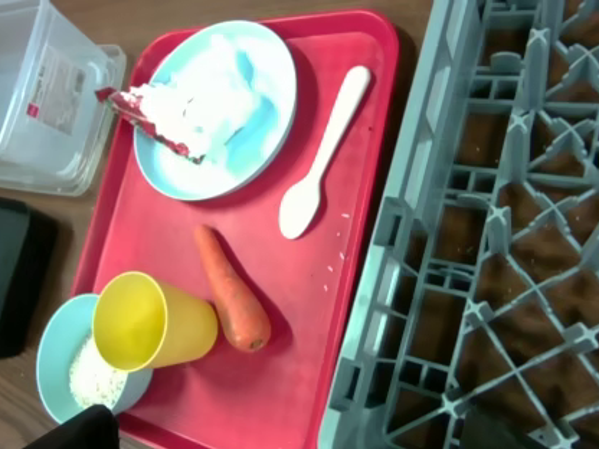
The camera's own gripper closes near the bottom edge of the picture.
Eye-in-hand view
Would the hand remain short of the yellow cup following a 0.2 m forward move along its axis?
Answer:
Yes
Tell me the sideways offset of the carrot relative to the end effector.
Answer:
Left 0.038 m
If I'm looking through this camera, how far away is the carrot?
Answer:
0.373 m
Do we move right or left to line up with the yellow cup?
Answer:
Left
